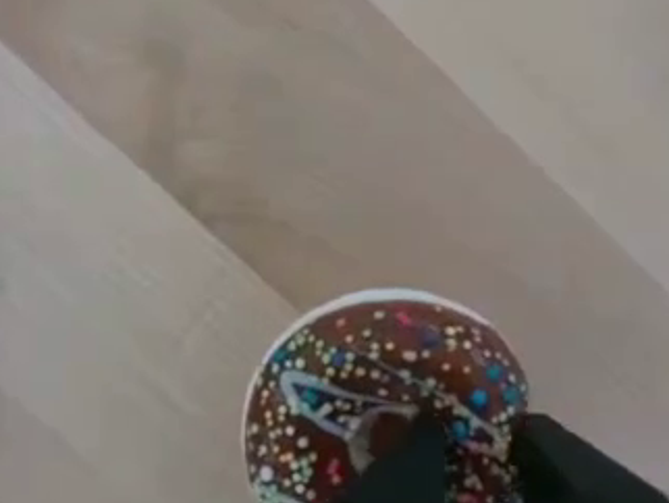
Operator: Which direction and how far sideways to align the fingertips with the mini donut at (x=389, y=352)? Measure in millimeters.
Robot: 16 to the left
